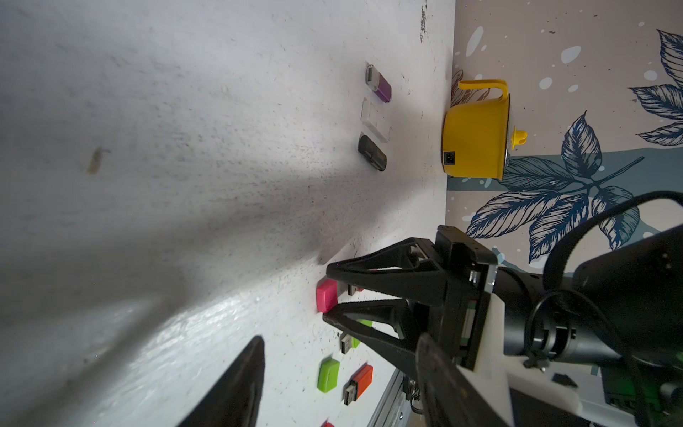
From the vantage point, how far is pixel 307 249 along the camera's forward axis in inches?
6.67

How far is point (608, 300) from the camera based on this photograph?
13.1 cm

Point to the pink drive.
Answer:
[352, 290]

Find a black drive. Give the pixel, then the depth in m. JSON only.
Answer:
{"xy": [371, 153], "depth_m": 0.230}

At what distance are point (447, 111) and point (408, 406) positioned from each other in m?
0.56

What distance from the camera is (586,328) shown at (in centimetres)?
15.3

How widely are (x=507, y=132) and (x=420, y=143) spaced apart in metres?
0.20

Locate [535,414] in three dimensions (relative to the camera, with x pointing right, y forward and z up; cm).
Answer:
(7.4, 9.0, -7.2)

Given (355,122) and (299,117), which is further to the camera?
(355,122)

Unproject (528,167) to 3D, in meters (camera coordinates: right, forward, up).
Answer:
(0.461, 0.584, 0.094)

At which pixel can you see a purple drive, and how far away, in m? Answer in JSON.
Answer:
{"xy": [381, 85], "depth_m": 0.239}

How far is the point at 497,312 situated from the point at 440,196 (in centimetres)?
46.6

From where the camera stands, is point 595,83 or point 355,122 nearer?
point 355,122

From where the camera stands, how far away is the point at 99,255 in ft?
0.26

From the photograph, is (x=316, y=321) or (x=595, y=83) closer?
(x=316, y=321)

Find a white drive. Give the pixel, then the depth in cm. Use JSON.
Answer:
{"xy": [373, 120], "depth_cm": 22.7}

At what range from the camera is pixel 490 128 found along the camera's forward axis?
0.48m

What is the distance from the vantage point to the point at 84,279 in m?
0.08

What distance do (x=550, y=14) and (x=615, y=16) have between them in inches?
4.34

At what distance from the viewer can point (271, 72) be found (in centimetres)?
13.3

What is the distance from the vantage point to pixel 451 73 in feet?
1.95
